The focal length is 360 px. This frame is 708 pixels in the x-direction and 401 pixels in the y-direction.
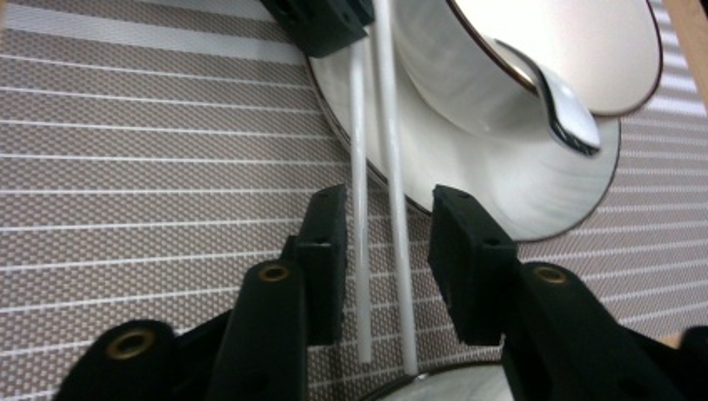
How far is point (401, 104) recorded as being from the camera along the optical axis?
18.0 centimetres

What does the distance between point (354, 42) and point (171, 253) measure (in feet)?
0.325

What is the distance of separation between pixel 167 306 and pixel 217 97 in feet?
0.282

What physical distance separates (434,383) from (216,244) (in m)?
0.090

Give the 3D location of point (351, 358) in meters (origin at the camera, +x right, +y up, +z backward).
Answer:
(-0.001, -0.063, -0.143)

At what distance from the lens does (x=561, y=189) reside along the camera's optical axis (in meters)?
0.185

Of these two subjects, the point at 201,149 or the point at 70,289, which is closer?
the point at 70,289

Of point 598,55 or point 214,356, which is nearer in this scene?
point 214,356

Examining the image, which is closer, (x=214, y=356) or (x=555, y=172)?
(x=214, y=356)

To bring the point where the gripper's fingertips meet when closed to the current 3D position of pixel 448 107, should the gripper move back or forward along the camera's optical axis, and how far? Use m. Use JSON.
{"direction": "forward", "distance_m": 0.031}

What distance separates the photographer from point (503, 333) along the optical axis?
3.17 inches

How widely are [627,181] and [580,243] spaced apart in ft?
0.228

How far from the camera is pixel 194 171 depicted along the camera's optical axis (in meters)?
0.142

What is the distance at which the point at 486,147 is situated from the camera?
189 mm

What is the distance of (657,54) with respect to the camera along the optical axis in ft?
0.485

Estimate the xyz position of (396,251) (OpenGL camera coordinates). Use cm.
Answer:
(1.8, -2.2, -15.2)

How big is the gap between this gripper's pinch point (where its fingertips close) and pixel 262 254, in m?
0.056

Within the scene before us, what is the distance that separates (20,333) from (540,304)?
0.145m

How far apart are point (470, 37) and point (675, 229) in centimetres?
23.1

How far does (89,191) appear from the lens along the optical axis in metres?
0.128

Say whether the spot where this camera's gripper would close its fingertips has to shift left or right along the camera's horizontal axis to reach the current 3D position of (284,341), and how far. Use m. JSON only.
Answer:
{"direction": "left", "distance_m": 0.019}

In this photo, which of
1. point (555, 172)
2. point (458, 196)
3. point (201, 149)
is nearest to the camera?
point (458, 196)

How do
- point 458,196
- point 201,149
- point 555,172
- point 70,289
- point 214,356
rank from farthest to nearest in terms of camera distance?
point 555,172 > point 201,149 > point 70,289 > point 458,196 > point 214,356

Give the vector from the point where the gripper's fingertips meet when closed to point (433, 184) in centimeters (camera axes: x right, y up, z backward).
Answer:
(2.9, 1.4, -5.8)

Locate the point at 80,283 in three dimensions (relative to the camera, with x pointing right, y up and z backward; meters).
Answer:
(-0.091, -0.028, -0.120)

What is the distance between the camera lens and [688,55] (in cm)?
31.5

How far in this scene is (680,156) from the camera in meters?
0.266
